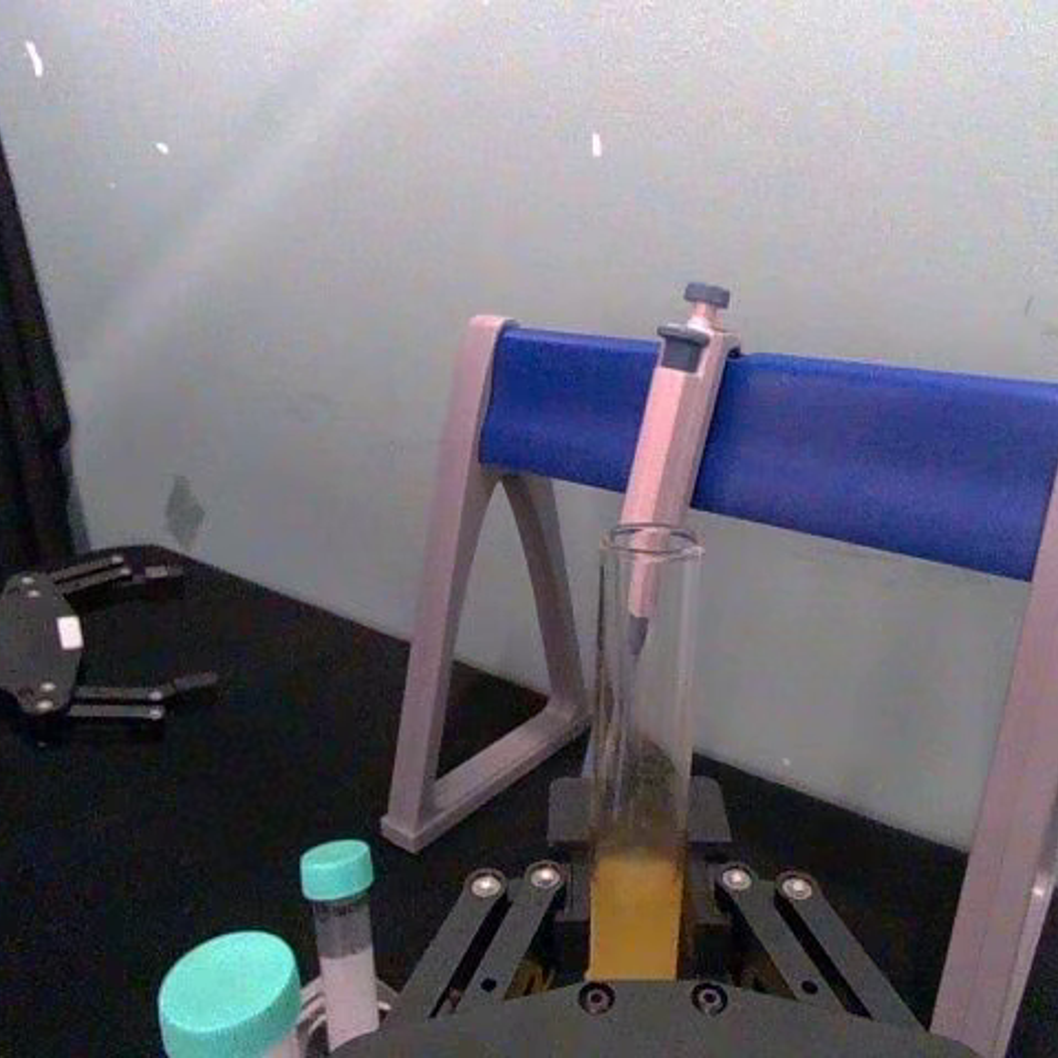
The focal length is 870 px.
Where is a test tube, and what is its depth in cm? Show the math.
Pixel: (230, 997)
Edges: (159, 995), (298, 995)
Size in pixels = 298 − 159 = 139 px
Actual size ≈ 3.4 cm
Depth = focal length × actual size / size in pixels = 870 × 3.4 / 139 = 21.3 cm
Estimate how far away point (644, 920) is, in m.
0.140
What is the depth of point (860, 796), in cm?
49.5
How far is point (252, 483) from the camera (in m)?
0.775
